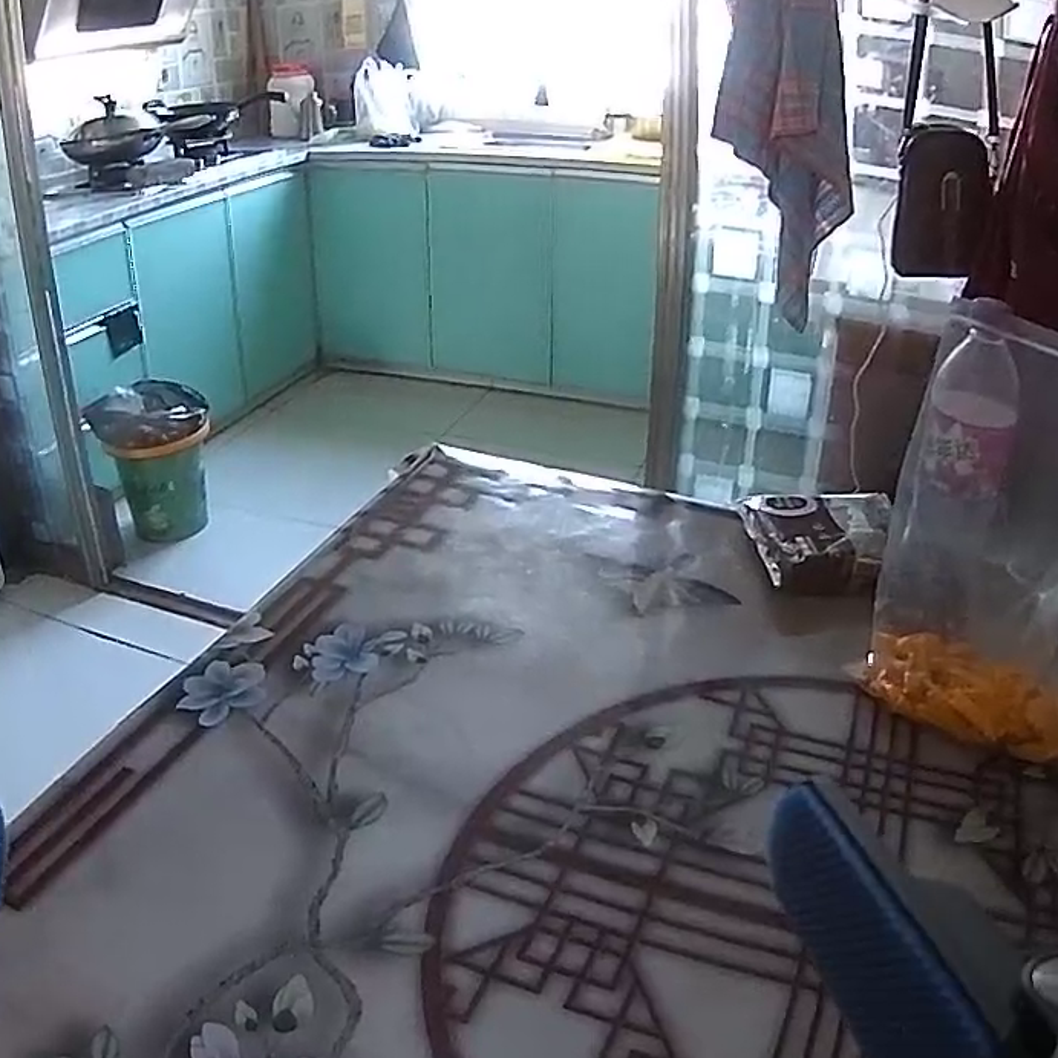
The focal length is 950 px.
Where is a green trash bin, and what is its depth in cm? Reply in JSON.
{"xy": [153, 427], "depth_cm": 216.6}
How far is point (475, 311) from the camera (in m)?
2.90
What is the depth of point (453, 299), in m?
2.92
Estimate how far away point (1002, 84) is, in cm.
86.9
